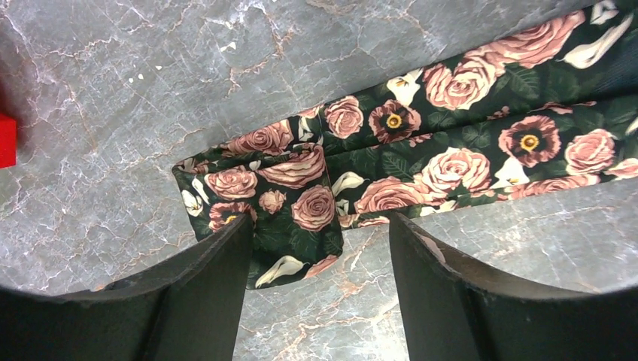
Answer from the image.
nearer of the point at (321, 235) and the point at (202, 302) - The point at (202, 302).
the point at (386, 303)–the point at (321, 235) distance - 0.079 m.
the point at (42, 56) minus the point at (462, 189) depth - 0.042 m.
the point at (253, 250) distance from viewpoint - 0.145 m.
distance between the point at (253, 250) and the point at (42, 56) - 0.181 m.
the point at (386, 303) camera distance - 0.195 m.
distance camera to the point at (397, 53) - 0.153 m.
range the point at (202, 302) to the point at (462, 189) - 0.121 m.
